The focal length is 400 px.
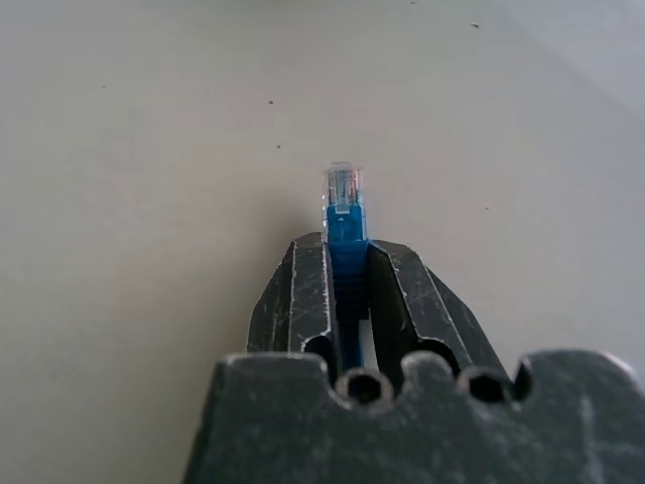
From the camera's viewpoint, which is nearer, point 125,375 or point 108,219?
point 125,375

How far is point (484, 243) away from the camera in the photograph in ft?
0.367

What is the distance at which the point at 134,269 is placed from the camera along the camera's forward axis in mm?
108

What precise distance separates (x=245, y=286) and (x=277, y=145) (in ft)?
0.159

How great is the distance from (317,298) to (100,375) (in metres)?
0.062

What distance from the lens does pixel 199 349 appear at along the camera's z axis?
0.096 meters

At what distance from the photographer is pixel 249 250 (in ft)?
0.355

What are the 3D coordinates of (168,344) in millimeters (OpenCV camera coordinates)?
(-37, 25, 97)

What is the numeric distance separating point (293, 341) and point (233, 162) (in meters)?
0.078

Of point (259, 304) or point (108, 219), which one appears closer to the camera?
point (259, 304)

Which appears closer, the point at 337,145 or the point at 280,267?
the point at 280,267

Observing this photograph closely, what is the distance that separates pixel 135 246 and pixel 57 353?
0.033 meters

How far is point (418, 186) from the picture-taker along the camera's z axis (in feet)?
0.384

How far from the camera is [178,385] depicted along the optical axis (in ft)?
0.300

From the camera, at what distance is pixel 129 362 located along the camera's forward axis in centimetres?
9.5

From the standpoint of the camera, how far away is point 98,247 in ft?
0.364

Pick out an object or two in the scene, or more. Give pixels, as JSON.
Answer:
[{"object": "blue cable", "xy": [347, 226]}]

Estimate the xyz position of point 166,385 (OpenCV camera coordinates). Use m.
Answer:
(-0.035, 0.034, 0.092)
